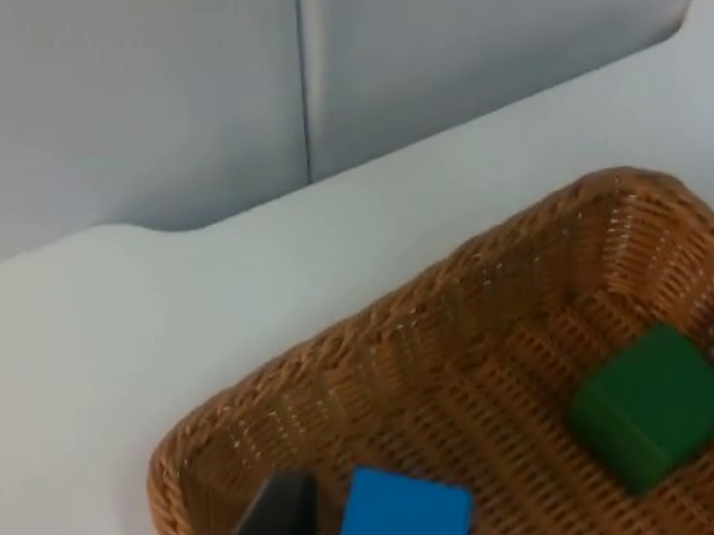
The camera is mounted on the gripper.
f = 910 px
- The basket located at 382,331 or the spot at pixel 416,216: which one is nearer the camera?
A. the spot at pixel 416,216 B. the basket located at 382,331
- B
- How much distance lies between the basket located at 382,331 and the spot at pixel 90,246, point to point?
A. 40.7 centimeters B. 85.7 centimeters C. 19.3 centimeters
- C
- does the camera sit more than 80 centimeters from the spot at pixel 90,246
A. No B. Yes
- A
